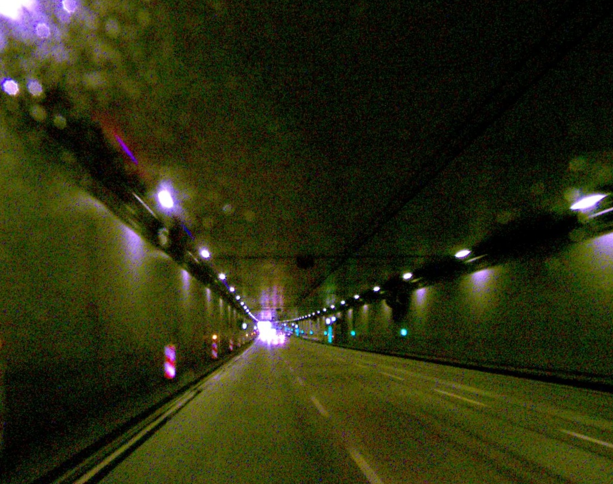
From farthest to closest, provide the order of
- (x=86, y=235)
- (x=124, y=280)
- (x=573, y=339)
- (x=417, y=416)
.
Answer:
(x=573, y=339) → (x=124, y=280) → (x=417, y=416) → (x=86, y=235)

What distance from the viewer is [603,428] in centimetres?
869

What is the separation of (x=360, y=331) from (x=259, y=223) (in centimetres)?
3673

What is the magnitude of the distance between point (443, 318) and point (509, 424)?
59.6 feet

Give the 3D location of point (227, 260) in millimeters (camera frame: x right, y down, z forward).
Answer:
(-3735, 900, 23716)

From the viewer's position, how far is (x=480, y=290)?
2262 cm

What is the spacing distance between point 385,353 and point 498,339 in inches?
706

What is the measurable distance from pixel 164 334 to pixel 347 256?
950 centimetres

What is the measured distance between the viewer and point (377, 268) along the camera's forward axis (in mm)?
26676

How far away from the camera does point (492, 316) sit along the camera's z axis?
21.2 m

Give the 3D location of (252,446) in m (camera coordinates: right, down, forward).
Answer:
(-0.83, 3.09, 7.30)

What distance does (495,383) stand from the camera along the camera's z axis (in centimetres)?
1642

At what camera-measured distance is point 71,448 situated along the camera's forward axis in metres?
6.62

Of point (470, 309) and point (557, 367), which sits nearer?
point (557, 367)

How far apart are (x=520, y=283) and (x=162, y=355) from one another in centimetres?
1298

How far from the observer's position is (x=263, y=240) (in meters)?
19.2

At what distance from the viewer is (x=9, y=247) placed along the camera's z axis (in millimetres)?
6509

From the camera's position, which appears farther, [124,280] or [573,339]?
[573,339]

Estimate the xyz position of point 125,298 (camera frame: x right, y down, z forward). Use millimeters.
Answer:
(-4279, 1306, 11702)

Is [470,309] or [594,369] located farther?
[470,309]

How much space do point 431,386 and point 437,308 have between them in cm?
1286

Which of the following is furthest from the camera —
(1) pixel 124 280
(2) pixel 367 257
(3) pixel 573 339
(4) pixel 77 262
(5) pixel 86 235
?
(2) pixel 367 257

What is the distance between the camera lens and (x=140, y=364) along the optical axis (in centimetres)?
1269
